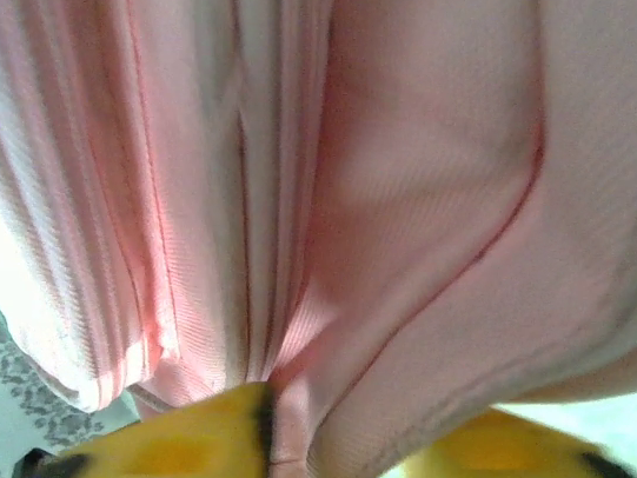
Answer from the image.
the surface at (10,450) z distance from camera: 68.8 centimeters
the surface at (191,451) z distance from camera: 7.8 centimeters
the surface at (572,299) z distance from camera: 7.2 centimeters
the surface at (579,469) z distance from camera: 7.1 centimeters
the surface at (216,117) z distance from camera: 8.2 centimeters
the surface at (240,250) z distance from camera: 9.9 centimeters
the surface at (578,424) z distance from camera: 18.7 centimeters
